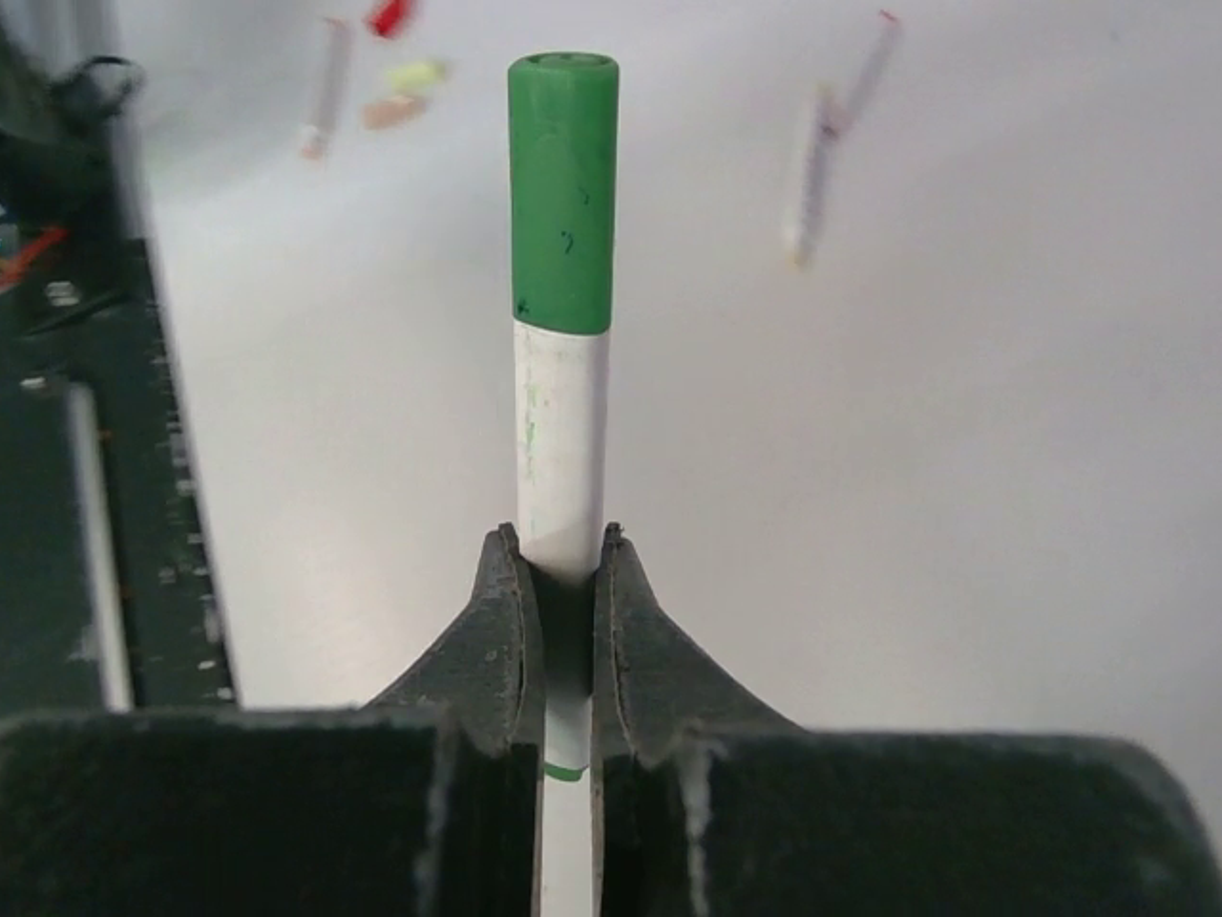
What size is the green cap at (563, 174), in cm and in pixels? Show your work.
Actual span ≈ 3.3 cm
Edge pixels: (563, 52), (563, 331)
Apparent span = 331 - 52 = 279 px
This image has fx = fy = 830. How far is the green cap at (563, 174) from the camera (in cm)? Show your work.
Depth = focal length * actual span / apparent span = 830 * 3.3 / 279 = 9.8 cm
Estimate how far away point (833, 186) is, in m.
0.41
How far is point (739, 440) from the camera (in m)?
0.37
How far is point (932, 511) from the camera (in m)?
0.34
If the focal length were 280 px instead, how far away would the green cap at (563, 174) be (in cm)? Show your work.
Depth = focal length * actual span / apparent span = 280 * 3.3 / 279 = 3.3 cm
